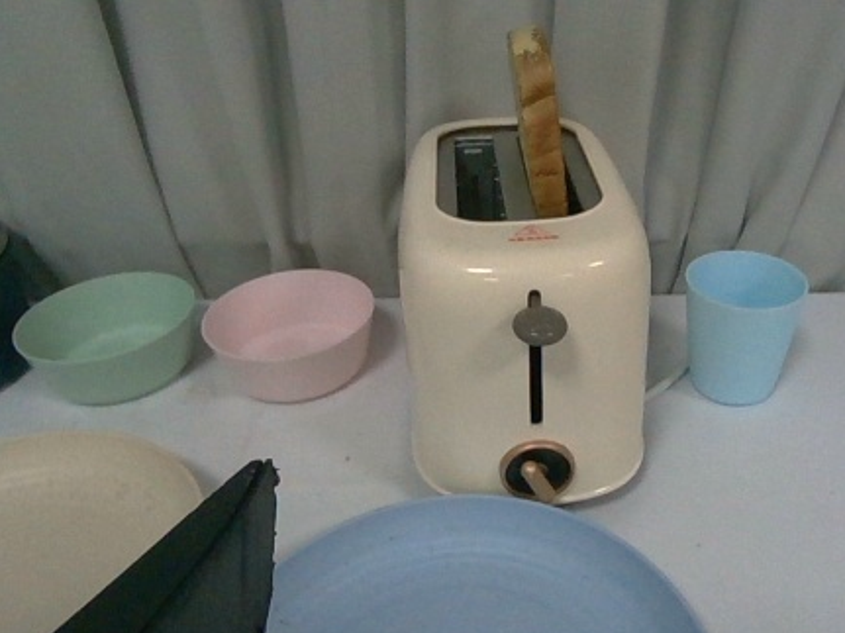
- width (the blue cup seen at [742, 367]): 6.4 cm
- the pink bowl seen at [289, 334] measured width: 11.0 cm
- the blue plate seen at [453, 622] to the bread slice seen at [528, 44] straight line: 29.1 cm
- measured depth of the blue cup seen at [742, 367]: 49.4 cm
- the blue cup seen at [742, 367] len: 10.2 cm
